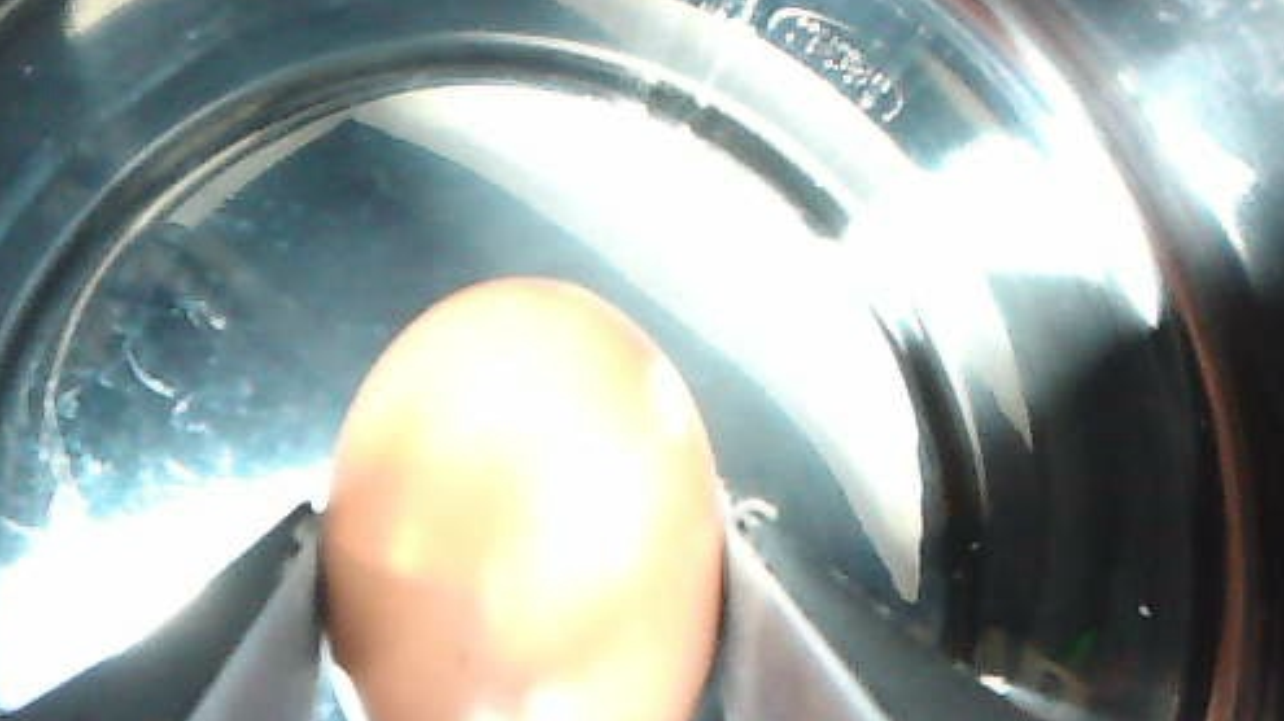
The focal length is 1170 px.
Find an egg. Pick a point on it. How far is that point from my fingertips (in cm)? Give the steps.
Where the fingertips would meet: at (535, 530), depth ≈ 13.4 cm
Egg: at (525, 535), depth ≈ 10.9 cm
Ahead = object depth - fingertip depth = 10.9 - 13.4 = -2.5 cm
Right of the fingertips ≈ -0.1 cm
Down from the fingertips ≈ -0.4 cm
Total distance = sqrt(ahead^2 + right^2 + down^2) = sqrt((-2.5)^2 + (-0.1)^2 + (-0.4)^2) = 2.5 cm
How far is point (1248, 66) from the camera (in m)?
0.111
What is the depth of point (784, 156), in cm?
16.3
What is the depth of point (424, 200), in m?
0.165
